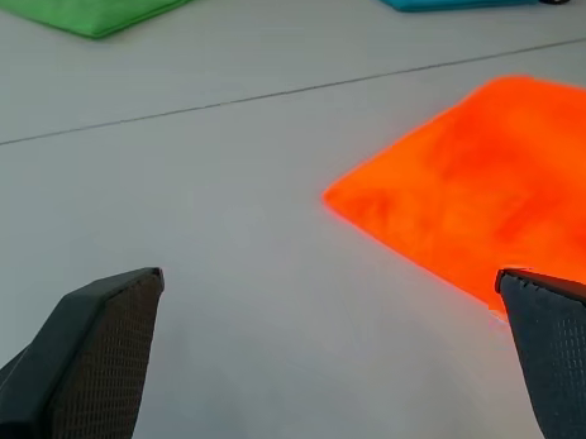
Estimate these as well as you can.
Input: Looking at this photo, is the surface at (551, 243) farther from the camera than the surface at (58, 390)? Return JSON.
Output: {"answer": true}
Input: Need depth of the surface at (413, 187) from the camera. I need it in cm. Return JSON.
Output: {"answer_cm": 22.4}
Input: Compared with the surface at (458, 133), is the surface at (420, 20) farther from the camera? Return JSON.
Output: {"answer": true}
